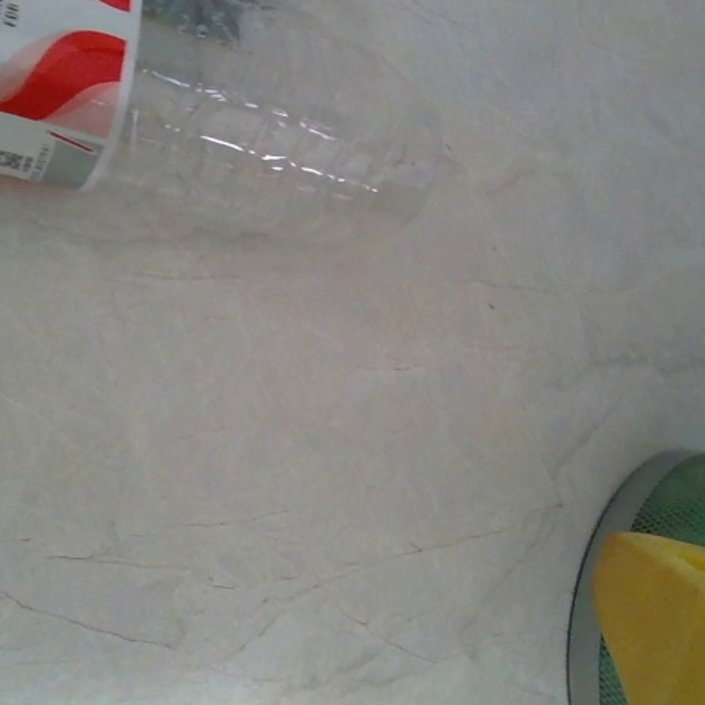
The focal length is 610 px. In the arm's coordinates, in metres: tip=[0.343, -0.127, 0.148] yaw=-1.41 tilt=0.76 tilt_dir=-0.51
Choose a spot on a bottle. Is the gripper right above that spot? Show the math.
Bottle: pixel (271, 127)
Going straight down, the gripper lands at: (90, 484)
Gap right in the image ~ 0.038 m
Gap up in the image ~ 0.109 m
Image right, in the arm's axes = (cos(yaw), sin(yaw)) = (cos(-1.41), sin(-1.41)) = (0.160, -0.987)
Image up, in the arm's axes = (-sin(yaw), cos(yaw)) = (0.987, 0.160)
Move = gap right * image right + gap up * image up = 0.038 * (0.160, -0.987) + 0.109 * (0.987, 0.160) = (0.114, -0.020) m
Target = tip + move = (0.343, -0.127) + (0.114, -0.020) = (0.457, -0.147) m
Length of the move = sqrt(0.114**2 + (-0.020)**2) = 0.116 m
Lined up (within 0.02 m)? 0.116 >= 0.02, so no
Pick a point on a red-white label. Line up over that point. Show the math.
Red-white label: pixel (20, 48)
Going straight down, the gripper lands at: (90, 484)
Gap right in the image ~ -0.034 m
Gap up in the image ~ 0.108 m
Image right, in the arm's axes = (cos(yaw), sin(yaw)) = (cos(-1.41), sin(-1.41)) = (0.160, -0.987)
Image up, in the arm's axes = (-sin(yaw), cos(yaw)) = (0.987, 0.160)
Move = gap right * image right + gap up * image up = -0.034 * (0.160, -0.987) + 0.108 * (0.987, 0.160) = (0.101, 0.051) m
Target = tip + move = (0.343, -0.127) + (0.101, 0.051) = (0.444, -0.076) m
Length of the move = sqrt(0.101**2 + 0.051**2) = 0.113 m
Already lined up (within 0.02 m)? 0.113 >= 0.02, so no
